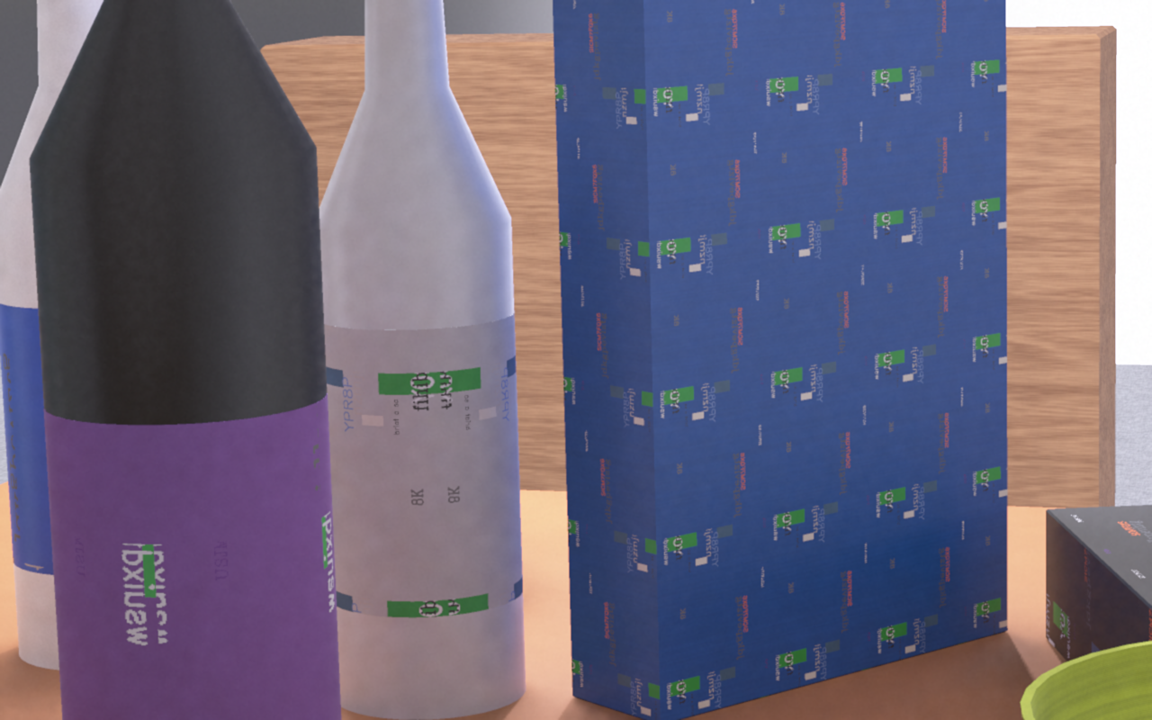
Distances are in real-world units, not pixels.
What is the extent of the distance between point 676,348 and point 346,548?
0.150 metres

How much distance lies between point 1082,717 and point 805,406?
0.233 meters

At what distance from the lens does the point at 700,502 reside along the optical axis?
3.422ft

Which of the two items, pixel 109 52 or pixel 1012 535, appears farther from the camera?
pixel 1012 535

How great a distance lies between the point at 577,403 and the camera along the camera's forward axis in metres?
1.058

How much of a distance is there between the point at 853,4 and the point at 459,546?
0.255 meters

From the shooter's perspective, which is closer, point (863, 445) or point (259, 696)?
point (259, 696)

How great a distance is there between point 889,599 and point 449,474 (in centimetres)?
19.3

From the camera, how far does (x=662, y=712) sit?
1.043m

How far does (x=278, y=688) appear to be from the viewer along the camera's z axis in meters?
0.854

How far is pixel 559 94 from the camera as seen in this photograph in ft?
3.422

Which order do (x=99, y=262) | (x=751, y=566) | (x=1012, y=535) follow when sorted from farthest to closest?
(x=1012, y=535), (x=751, y=566), (x=99, y=262)

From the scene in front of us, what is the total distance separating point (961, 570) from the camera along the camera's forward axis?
1.138 m

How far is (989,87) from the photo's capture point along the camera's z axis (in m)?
1.117

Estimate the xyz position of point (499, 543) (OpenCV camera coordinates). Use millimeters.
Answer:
(-29, 70, 1064)

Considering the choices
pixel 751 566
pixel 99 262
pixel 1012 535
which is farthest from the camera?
pixel 1012 535

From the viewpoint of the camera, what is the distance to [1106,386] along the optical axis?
9.111 feet

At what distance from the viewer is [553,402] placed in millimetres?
2858

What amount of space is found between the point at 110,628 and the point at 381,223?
23.8 centimetres

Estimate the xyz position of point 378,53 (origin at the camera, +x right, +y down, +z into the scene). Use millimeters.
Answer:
(-74, -115, 1044)

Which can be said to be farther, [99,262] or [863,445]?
[863,445]

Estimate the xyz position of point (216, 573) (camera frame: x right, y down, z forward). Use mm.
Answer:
(-108, 64, 840)

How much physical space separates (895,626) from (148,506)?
387 mm
